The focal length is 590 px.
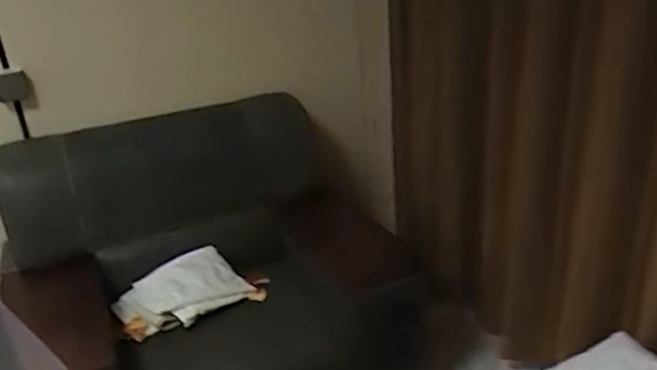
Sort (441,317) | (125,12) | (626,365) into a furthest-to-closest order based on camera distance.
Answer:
1. (441,317)
2. (125,12)
3. (626,365)

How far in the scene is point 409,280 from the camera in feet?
5.50

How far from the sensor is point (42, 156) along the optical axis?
1698 mm

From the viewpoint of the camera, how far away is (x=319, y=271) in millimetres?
1718

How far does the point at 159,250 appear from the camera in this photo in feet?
5.63

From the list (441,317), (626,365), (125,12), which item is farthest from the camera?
(441,317)

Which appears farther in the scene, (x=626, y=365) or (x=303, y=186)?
(x=303, y=186)

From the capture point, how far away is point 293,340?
1.77 meters

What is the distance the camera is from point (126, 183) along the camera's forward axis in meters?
1.74

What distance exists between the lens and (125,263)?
67.08 inches

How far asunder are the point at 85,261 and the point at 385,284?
0.87 metres

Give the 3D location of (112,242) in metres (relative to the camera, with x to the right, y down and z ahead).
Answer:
(-0.627, 0.167, 1.719)

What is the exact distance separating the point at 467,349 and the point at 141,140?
1.20m

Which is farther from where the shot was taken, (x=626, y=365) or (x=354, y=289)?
(x=354, y=289)

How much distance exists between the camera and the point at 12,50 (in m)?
1.65

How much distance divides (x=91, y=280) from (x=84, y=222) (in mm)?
170

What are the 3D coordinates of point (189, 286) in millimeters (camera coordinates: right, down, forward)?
(-374, 273, 1584)

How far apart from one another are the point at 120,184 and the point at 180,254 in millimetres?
269

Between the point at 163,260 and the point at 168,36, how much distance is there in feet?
2.06

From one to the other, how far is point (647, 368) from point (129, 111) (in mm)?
1445

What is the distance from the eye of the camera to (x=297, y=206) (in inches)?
68.70

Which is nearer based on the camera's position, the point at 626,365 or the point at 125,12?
the point at 626,365

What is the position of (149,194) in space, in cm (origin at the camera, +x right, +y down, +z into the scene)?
(-52.5, 2.7, 173.8)
